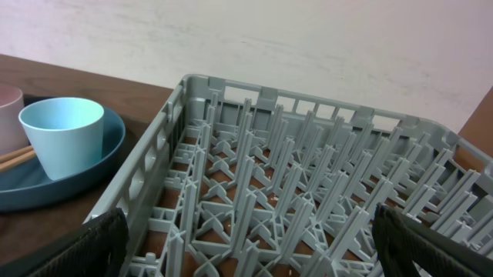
Q: How far must the end effector move forward until its tips are level with the light blue cup?
A: The light blue cup: 7.9in.
Q: What lateral offset separates the light blue cup from the gripper's fingertips?
A: 8.6in left or so.
